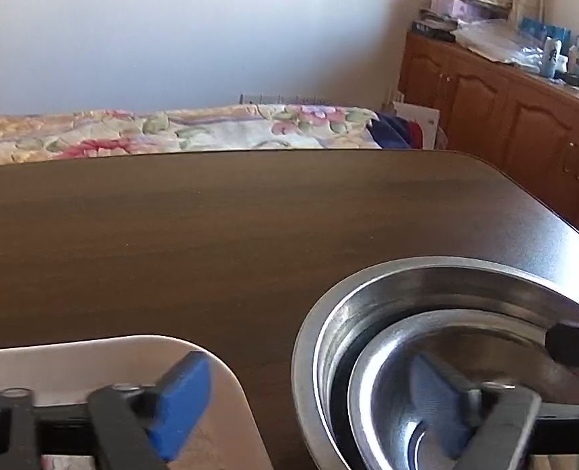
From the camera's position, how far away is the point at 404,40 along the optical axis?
2.121 meters

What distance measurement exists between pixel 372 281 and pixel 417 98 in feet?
6.745

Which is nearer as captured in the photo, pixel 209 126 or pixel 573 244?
pixel 573 244

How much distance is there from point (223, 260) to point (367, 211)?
0.135 m

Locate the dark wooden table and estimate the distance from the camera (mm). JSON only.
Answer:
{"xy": [108, 238], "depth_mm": 322}

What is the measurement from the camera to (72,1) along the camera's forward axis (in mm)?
1652

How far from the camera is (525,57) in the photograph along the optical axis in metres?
1.537

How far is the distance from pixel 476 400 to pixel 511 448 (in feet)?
0.078

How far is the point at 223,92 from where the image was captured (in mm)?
2028

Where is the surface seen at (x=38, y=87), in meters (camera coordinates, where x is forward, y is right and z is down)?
(1.773, -1.003, -0.588)

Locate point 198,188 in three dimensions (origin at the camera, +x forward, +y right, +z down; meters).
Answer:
(0.394, -0.072, -0.037)

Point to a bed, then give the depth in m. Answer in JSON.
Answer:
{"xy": [122, 130], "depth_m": 1.208}

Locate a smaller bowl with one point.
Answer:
[392, 413]

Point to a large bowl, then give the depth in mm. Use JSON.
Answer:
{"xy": [445, 281], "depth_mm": 207}

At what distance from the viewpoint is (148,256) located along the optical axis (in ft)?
1.017

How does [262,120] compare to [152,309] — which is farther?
[262,120]

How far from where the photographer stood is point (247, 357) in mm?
246

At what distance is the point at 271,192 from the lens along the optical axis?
1.322ft

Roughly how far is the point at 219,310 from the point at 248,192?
0.144m

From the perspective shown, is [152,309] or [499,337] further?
[152,309]

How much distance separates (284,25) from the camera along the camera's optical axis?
6.419 ft
